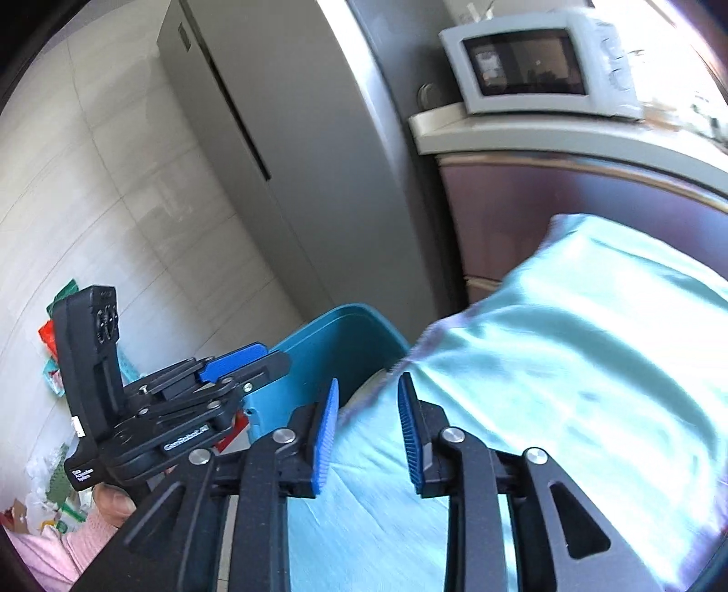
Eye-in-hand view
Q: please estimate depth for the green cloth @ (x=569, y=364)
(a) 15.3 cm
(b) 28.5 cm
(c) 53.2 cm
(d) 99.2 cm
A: a
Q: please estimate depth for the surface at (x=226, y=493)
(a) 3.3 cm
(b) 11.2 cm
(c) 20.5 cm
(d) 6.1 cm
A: d
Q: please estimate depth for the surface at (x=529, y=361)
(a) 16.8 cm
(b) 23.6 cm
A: a
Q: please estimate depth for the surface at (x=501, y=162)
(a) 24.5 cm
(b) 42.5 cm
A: b
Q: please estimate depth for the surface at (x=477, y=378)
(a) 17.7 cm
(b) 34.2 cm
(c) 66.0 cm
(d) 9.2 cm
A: a
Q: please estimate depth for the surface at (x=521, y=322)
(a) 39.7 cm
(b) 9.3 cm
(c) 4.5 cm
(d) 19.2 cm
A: d
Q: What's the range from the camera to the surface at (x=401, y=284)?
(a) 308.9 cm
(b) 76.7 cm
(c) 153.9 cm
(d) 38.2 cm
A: b
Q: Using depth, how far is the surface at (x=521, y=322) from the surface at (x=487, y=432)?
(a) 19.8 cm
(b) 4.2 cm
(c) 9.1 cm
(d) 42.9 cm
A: c
